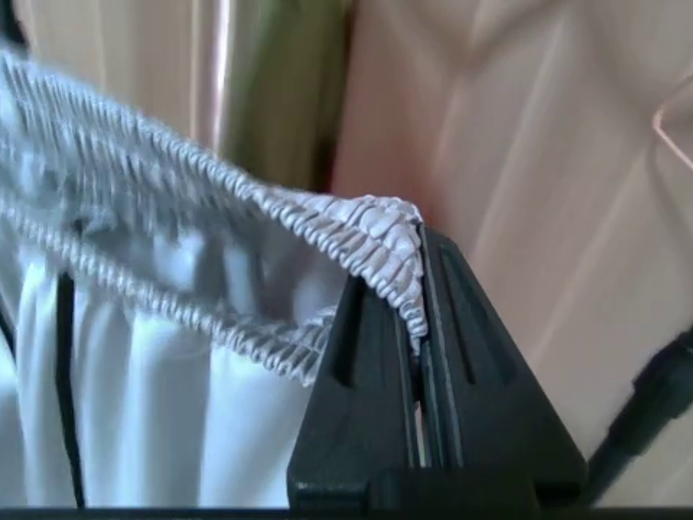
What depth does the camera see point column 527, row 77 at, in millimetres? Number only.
415

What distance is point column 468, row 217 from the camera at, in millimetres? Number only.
504

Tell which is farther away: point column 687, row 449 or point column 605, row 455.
point column 687, row 449

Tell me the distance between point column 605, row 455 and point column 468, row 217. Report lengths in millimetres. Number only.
267

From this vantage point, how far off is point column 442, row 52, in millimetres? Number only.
446

